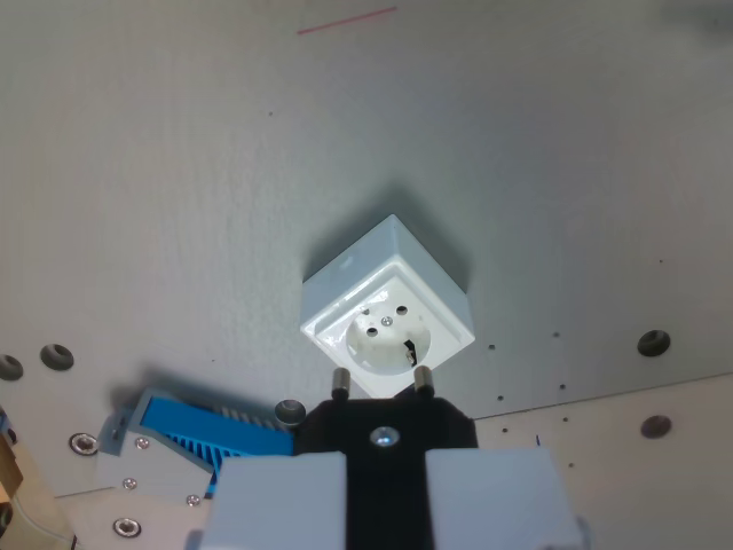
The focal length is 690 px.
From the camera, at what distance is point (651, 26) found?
0.312 metres

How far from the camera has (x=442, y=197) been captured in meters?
0.349

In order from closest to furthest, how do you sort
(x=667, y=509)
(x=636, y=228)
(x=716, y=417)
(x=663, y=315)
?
(x=636, y=228), (x=663, y=315), (x=716, y=417), (x=667, y=509)

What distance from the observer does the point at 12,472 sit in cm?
102.7

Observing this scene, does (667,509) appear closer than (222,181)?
No

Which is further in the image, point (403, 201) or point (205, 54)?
point (403, 201)

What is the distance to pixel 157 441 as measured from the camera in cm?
37.7

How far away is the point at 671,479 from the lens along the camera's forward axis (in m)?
0.458

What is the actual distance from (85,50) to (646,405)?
13.69 inches

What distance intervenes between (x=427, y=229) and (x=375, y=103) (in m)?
0.069

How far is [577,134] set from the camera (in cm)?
33.5

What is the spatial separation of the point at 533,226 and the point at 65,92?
0.225 metres

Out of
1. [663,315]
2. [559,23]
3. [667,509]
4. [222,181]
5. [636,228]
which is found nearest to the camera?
[559,23]

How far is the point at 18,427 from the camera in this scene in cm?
42.4

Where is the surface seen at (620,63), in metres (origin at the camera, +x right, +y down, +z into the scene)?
(0.105, -0.101, 0.320)

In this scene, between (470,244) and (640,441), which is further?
(640,441)

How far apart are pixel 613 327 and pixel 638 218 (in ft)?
0.212

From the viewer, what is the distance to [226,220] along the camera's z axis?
0.351 metres

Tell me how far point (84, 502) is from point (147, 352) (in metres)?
0.133

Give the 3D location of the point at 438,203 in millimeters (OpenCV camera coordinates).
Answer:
(28, -44, 350)

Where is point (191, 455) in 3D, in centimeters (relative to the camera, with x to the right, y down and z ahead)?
(-10.2, 8.7, 39.0)

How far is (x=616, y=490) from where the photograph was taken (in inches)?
18.18

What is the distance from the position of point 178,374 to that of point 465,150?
7.86 inches
